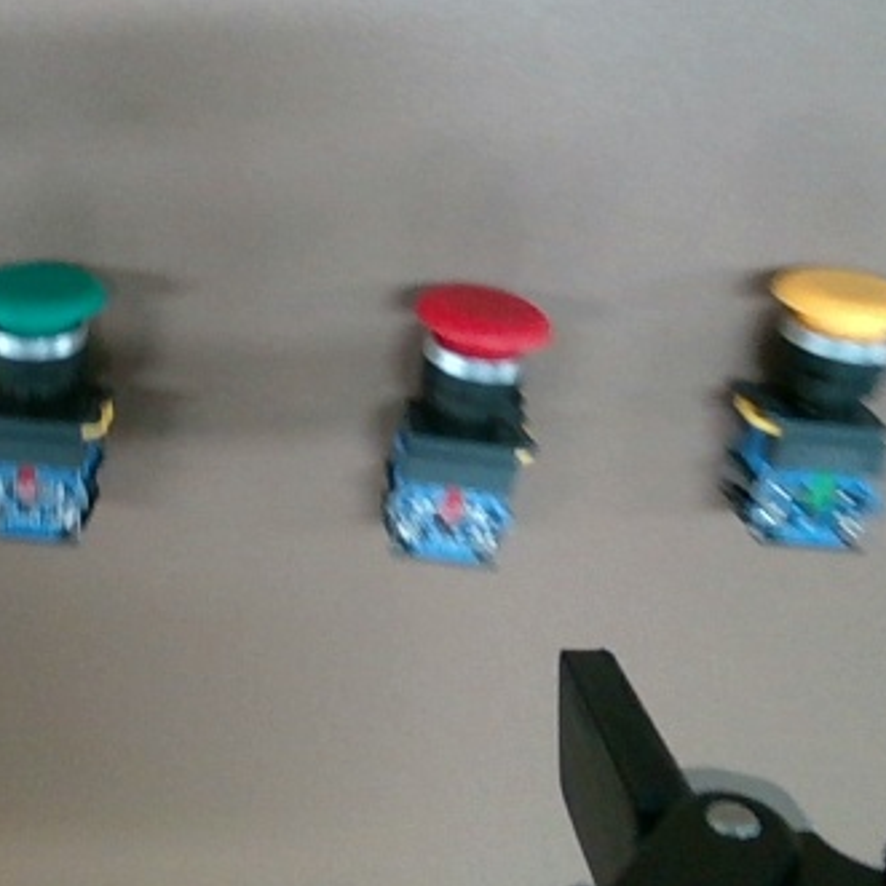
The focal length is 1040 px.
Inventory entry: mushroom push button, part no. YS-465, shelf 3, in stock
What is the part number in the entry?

YS-465

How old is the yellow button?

I can't tell the button's age from the photo.

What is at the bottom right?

A black gripper finger

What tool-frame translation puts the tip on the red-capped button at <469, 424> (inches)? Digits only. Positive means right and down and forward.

[2.1, -0.3, 5.3]

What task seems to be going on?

A robot gripper seems to be getting ready to press or pick up one of the push buttons.

